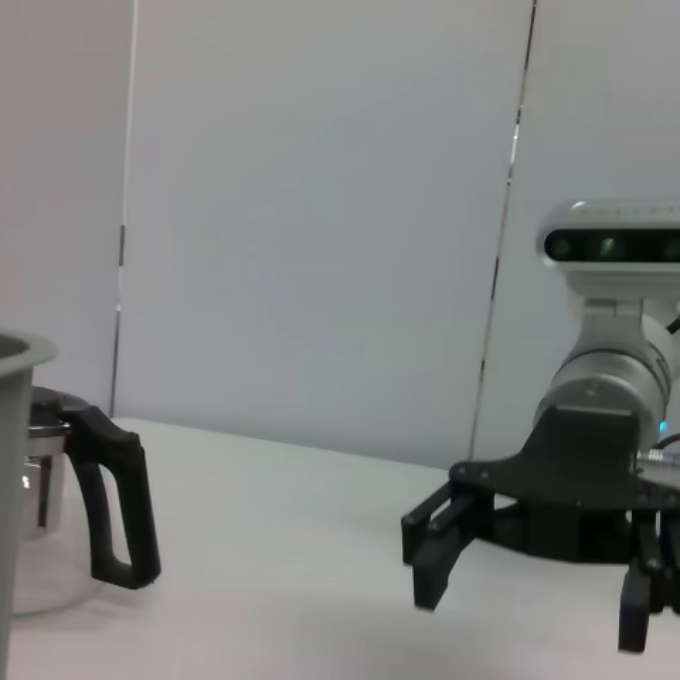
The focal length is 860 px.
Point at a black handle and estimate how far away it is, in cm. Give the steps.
Location: (95, 442)
Edges: (96, 408), (130, 588)
Apparent span = sqrt((130 - 96)^2 + (588 - 408)^2) = 183 px
Actual span ≈ 10.6 cm
Distance from the camera = focal length * actual span / apparent span = 860 * 10.6 / 183 = 49.8 cm
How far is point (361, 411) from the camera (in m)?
0.878
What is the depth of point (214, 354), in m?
0.909
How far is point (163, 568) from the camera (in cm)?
57.6
